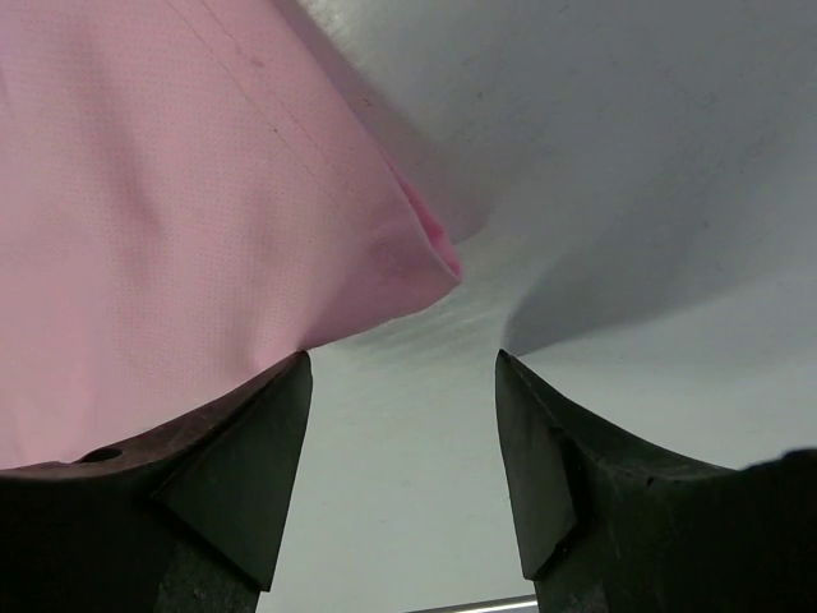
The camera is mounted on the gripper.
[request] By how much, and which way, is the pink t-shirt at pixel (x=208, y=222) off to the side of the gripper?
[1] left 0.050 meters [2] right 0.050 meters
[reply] [1] left 0.050 meters
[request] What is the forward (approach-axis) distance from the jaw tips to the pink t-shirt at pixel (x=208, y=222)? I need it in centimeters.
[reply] 1.9 centimeters
